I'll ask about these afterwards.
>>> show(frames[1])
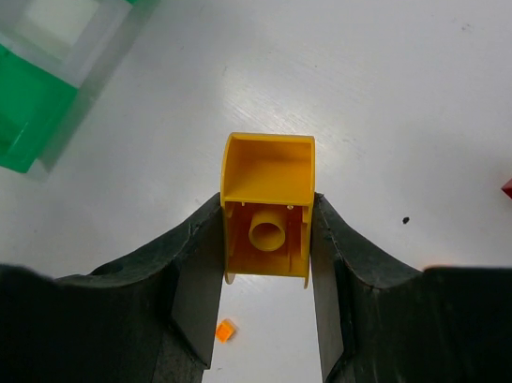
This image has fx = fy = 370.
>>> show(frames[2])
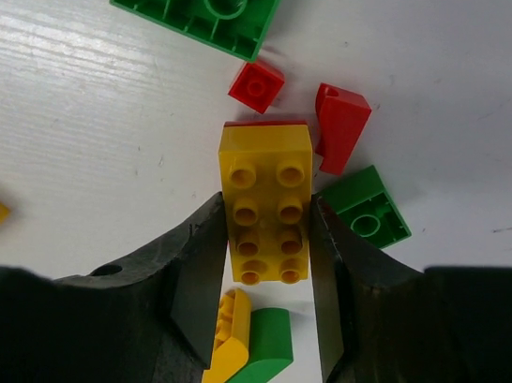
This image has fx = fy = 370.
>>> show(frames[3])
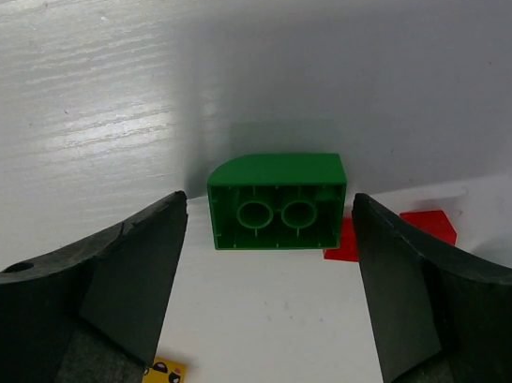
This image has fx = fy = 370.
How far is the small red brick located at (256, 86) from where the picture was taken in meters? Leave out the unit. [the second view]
0.141
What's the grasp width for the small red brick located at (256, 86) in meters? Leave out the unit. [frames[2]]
0.017
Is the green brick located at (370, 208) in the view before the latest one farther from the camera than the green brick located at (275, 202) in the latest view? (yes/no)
yes
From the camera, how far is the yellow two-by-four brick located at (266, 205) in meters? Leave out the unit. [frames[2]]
0.135
